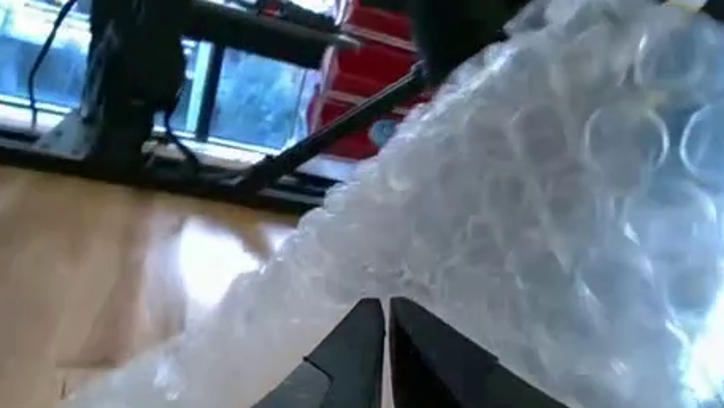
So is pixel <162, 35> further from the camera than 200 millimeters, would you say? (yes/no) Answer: Yes
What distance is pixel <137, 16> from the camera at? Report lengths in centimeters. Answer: 49.0
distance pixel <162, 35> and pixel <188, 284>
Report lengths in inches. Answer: 9.9
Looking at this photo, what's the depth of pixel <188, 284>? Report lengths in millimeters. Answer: 427
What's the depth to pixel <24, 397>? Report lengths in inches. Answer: 10.5
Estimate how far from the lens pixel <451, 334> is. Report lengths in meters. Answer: 0.085
